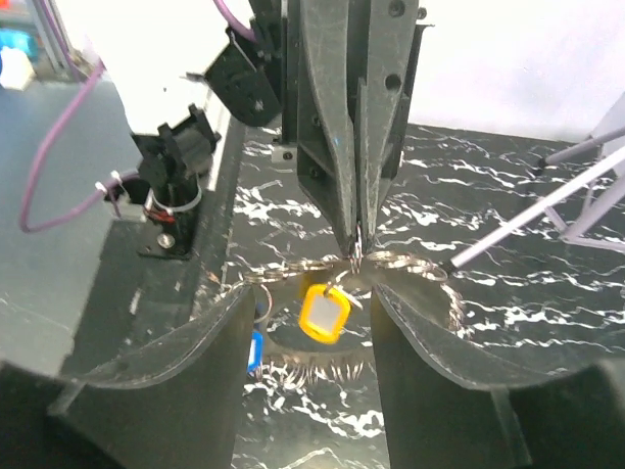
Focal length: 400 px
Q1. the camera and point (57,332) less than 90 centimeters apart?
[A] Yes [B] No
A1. A

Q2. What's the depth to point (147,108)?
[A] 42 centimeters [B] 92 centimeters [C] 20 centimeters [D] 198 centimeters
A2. A

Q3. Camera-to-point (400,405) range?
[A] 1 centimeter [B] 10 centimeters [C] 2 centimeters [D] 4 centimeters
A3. B

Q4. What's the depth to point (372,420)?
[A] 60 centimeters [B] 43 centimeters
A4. B

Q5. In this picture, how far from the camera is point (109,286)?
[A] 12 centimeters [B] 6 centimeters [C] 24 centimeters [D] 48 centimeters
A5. D

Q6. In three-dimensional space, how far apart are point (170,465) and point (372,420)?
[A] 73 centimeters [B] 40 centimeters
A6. B

